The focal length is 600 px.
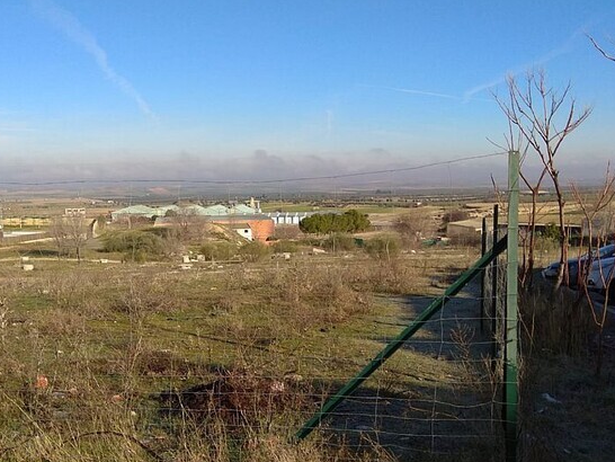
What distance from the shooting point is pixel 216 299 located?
13569 mm

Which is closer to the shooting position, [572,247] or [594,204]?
[594,204]

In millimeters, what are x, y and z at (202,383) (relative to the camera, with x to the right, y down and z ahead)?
(-1095, 1585, 6103)

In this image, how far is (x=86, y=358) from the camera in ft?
24.6

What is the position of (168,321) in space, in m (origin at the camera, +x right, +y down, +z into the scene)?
(-2.65, 1.73, 11.17)

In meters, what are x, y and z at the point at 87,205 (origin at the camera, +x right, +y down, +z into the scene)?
(-22.16, -2.54, 58.61)

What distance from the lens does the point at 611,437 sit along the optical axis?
202 inches

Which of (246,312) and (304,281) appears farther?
(304,281)

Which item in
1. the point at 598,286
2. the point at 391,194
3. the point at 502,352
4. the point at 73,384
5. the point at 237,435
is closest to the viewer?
the point at 502,352

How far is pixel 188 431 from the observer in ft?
16.2

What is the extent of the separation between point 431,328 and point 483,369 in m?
4.34

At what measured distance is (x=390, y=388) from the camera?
6483mm

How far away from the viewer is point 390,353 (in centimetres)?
443

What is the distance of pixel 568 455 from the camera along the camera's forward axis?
15.1 feet

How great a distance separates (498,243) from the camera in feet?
13.4

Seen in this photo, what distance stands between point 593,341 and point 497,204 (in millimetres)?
2484

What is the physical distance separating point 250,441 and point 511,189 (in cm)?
247

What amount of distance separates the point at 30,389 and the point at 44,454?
1.42m

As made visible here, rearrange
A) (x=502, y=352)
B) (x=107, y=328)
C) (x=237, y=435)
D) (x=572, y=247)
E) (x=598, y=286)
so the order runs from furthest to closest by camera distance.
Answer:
(x=572, y=247) > (x=598, y=286) > (x=107, y=328) > (x=237, y=435) > (x=502, y=352)

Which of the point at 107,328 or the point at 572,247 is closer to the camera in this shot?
the point at 107,328

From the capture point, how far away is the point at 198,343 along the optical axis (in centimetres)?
907

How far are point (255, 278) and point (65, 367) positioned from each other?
10.0m

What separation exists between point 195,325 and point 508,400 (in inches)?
302
